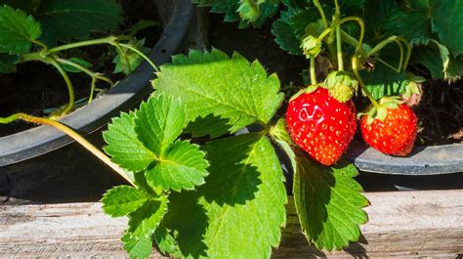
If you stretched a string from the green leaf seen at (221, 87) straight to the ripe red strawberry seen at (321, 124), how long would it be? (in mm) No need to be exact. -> That's roughly 50 millimetres.
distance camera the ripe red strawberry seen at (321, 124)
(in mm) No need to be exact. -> Around 486 millimetres.
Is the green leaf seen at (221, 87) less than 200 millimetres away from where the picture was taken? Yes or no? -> No.
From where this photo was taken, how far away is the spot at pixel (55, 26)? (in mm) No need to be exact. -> Roughly 547 millimetres.
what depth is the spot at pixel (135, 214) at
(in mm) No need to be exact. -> 470 millimetres from the camera.
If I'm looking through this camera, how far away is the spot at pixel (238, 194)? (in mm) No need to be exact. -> Around 491 millimetres.
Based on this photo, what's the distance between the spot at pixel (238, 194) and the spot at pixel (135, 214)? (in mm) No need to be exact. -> Around 49 millimetres.
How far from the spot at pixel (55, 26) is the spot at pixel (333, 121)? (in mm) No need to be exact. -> Looks like 153 millimetres.
